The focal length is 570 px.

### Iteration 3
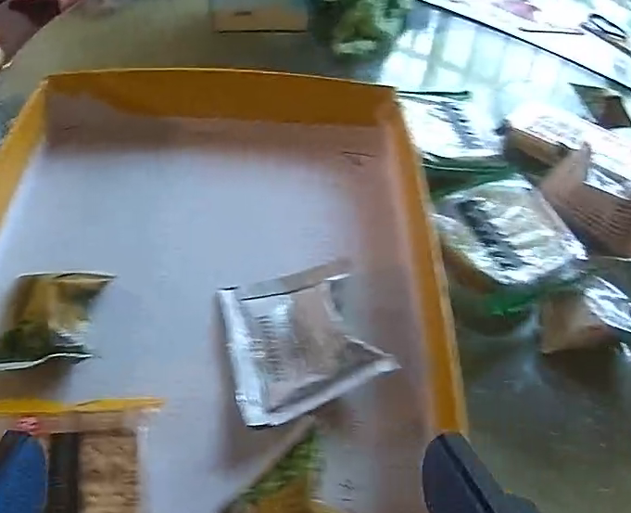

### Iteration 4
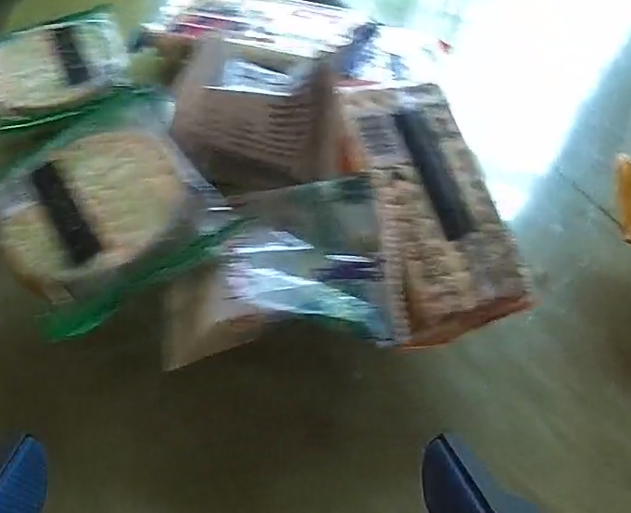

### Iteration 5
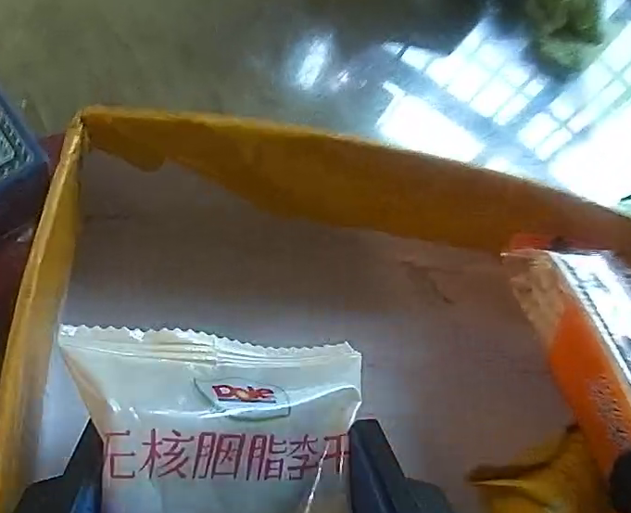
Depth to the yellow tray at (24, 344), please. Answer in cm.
9.8
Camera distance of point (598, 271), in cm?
16.4
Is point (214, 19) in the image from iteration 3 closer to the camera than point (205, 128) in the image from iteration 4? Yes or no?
No
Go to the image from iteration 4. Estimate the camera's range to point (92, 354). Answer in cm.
21.9
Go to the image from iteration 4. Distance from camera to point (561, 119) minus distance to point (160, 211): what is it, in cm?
16.9
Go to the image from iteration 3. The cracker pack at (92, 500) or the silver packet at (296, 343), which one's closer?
cracker pack
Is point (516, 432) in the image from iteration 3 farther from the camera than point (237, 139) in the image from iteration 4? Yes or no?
Yes
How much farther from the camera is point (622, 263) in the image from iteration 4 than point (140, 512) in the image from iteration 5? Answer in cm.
21.1
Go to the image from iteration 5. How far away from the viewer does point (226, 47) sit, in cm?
20.8
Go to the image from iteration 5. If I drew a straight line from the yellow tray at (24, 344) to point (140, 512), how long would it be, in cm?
3.9
